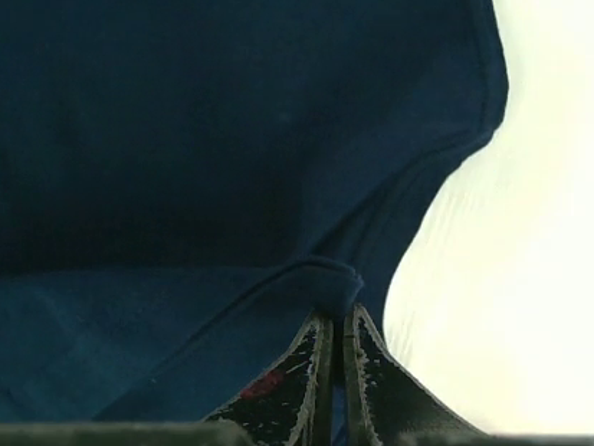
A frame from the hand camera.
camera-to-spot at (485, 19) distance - 22 centimeters
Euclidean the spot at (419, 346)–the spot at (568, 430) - 11 centimeters
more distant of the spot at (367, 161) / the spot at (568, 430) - the spot at (568, 430)
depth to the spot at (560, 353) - 28 centimeters
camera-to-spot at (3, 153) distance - 22 centimeters
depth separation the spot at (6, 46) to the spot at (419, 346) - 5 centimeters
